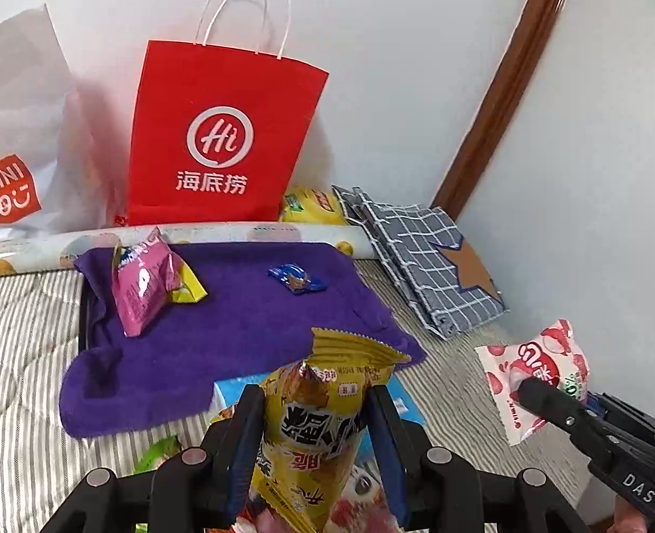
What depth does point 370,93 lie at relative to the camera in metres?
0.54

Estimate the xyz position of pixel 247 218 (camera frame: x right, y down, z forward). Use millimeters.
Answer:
(-117, -72, 471)

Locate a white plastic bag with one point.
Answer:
(1,142)

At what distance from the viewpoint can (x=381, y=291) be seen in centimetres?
50.4

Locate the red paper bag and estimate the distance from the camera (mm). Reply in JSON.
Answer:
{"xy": [220, 137], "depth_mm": 379}

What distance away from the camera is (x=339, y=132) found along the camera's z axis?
57.2 centimetres

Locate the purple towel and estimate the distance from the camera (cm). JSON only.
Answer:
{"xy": [236, 329], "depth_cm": 33.3}

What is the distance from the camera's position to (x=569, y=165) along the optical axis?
51.2 centimetres

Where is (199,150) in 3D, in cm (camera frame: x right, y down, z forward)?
(-16.0, -15.3, 37.8)

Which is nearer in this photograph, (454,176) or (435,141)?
(435,141)

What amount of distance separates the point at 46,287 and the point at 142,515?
0.36 metres

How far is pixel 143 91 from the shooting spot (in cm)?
29.5

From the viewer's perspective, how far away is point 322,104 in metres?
0.52

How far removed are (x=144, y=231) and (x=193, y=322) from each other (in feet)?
0.45

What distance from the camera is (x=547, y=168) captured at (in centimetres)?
56.1

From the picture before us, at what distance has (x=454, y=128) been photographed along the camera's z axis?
668 millimetres

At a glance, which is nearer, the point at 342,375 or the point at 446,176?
the point at 342,375

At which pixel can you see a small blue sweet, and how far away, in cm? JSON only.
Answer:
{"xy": [296, 278], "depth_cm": 41.7}

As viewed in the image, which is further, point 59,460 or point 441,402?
point 441,402

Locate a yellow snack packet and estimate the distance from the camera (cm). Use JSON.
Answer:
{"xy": [321, 436], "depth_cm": 9.1}

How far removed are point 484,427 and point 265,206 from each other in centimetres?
42.2

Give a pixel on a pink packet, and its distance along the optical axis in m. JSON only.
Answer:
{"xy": [140, 286], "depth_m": 0.274}

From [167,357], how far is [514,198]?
0.72 metres
